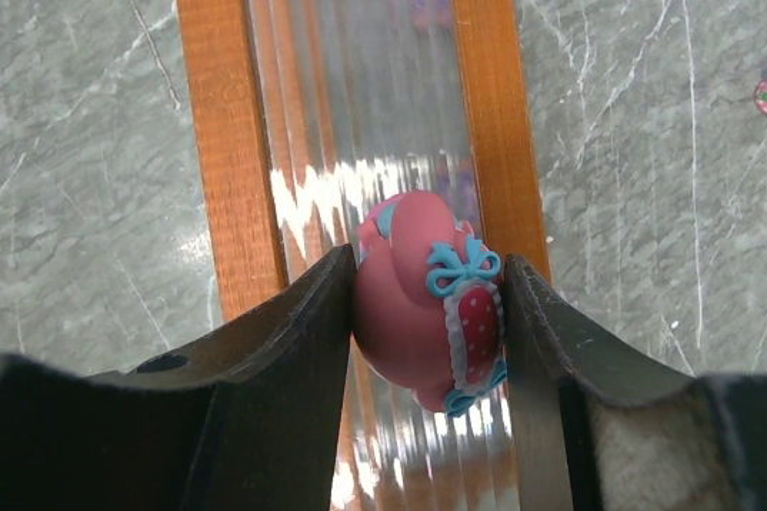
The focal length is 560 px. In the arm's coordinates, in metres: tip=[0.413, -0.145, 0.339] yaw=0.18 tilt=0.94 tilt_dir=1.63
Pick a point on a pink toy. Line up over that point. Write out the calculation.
Pink toy: at (430, 321)
Spot straight below the gripper: (433, 264)
Error right in the picture ≈ -0.003 m
Error up in the picture ≈ -0.012 m
Picture right, in the arm's axes = (cos(yaw), sin(yaw)) = (cos(0.18), sin(0.18)) = (0.984, 0.179)
Picture up, in the arm's axes = (-sin(yaw), cos(yaw)) = (-0.179, 0.984)
Move = error right * picture right + error up * picture up = -0.003 * (0.984, 0.179) + (-0.012) * (-0.179, 0.984) = (-0.001, -0.012) m
New position = tip + move = (0.413, -0.145) + (-0.001, -0.012) = (0.412, -0.157) m
Length of the move = sqrt((-0.001)^2 + (-0.012)^2) = 0.012 m
Lined up before the move (within 0.02 m)? 0.012 < 0.02, so yes
